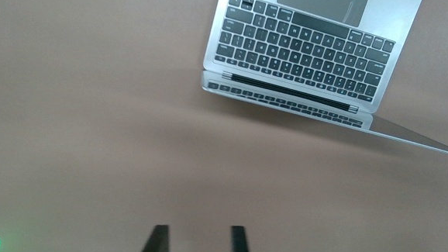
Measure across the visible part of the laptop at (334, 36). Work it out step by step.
Physical size ~ 30.1 cm
Edges: (217, 6), (399, 53)
Apparent size = sqrt((399 - 217)**2 + (53 - 6)**2) = 188 px
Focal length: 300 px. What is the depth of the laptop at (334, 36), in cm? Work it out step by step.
Distance = focal length * physical size / apparent size = 300 * 30.1 / 188 = 48.0 cm
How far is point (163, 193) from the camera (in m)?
0.526
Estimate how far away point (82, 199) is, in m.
0.521
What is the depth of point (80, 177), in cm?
51.0
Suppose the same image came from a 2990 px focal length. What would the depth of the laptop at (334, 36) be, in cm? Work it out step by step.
Distance = focal length * physical size / apparent size = 2990 * 30.1 / 188 = 478.7 cm
